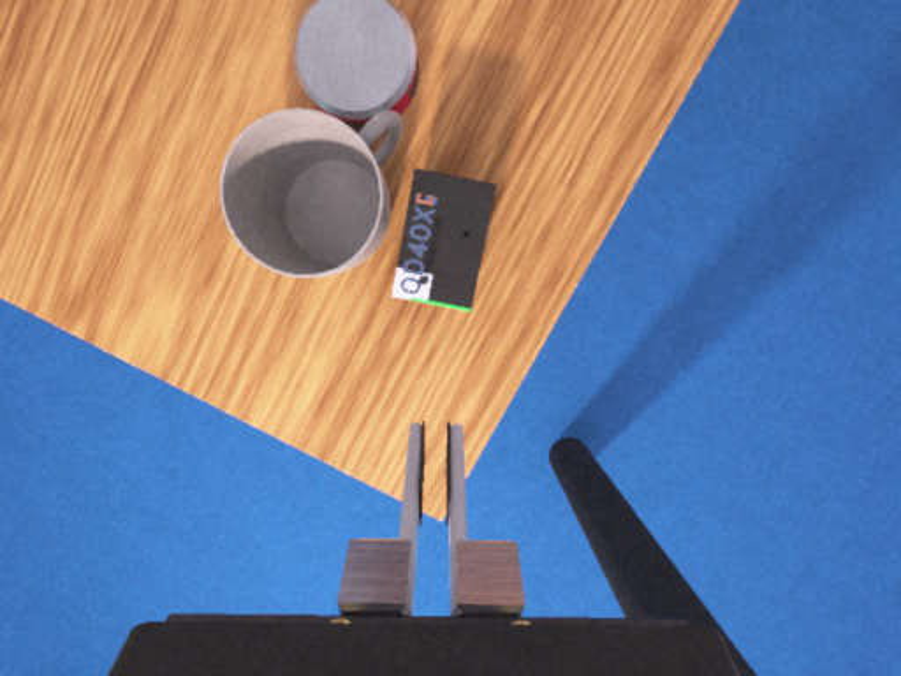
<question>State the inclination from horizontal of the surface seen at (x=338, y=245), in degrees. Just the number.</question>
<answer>0</answer>
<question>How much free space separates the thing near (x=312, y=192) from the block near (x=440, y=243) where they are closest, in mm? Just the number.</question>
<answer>12</answer>
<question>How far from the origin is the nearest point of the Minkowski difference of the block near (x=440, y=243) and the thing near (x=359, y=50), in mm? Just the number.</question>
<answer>48</answer>
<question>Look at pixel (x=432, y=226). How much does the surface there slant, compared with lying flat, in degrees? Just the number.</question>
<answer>0</answer>
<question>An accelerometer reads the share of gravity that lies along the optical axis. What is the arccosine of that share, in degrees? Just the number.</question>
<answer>8</answer>
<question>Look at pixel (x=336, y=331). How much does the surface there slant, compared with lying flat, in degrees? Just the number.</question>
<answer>0</answer>
